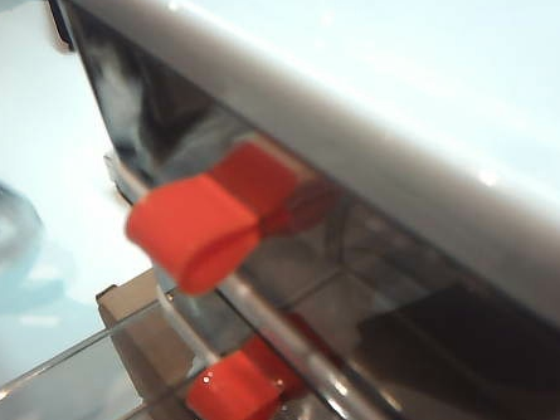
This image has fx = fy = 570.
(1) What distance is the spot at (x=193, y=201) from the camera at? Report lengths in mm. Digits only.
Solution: 83
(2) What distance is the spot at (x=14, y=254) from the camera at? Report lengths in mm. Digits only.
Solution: 291
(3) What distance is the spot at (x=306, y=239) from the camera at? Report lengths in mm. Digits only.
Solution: 84
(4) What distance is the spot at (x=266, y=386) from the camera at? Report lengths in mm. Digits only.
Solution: 121
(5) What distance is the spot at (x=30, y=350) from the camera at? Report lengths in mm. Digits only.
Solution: 337
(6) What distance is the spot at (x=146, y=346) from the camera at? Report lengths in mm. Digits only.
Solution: 223
